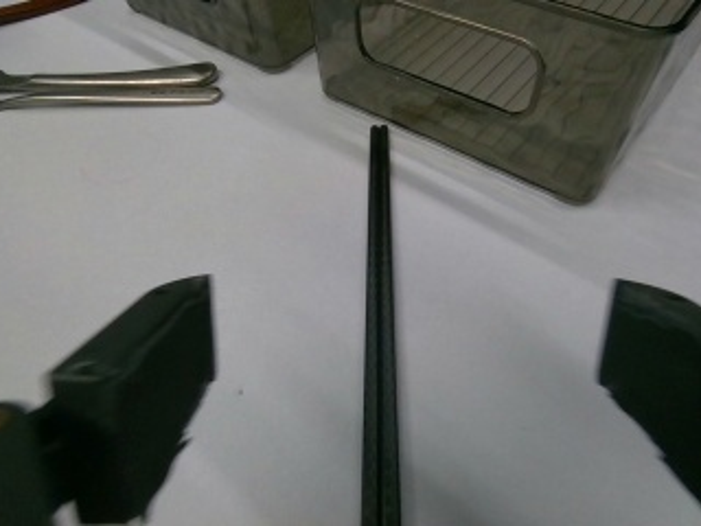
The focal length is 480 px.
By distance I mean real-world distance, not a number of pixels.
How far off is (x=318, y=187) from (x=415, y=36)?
0.253ft

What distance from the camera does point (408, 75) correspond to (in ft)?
0.677

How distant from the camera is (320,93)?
0.830ft

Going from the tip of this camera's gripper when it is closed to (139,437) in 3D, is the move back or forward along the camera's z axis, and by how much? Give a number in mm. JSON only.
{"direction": "back", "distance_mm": 48}

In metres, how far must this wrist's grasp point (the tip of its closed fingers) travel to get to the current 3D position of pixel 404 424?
0.055

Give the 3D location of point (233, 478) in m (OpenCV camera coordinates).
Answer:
(-0.035, 0.064, 0.142)

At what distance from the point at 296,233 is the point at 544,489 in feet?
0.412

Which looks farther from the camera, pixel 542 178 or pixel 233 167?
pixel 233 167

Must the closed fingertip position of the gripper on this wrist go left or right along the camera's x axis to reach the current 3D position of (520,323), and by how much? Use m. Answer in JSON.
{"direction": "right", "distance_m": 0.048}

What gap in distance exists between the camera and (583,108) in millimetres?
166

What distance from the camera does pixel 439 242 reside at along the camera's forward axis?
18.7 centimetres

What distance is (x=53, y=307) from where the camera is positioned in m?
0.187

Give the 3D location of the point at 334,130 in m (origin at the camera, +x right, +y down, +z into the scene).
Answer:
(-0.008, -0.065, 0.234)

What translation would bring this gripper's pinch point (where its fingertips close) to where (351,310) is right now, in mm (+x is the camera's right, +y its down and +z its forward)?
(-10, 11, 60)

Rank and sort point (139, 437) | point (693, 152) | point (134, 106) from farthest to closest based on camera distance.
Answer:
point (134, 106), point (693, 152), point (139, 437)

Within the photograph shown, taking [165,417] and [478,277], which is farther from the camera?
[478,277]

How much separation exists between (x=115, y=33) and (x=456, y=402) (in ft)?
1.036

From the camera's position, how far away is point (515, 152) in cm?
19.5

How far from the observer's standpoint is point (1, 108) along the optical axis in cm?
27.2

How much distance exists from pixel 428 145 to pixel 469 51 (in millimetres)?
44

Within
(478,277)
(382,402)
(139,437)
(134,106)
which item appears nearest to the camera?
(139,437)

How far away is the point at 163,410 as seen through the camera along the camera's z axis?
0.070m

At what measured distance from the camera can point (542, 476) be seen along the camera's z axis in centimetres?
13.3

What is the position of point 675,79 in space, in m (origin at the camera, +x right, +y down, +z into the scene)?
(0.154, -0.087, 0.221)

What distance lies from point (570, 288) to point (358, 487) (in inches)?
3.92

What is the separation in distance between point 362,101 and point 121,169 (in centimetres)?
12.2

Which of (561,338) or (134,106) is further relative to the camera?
(134,106)
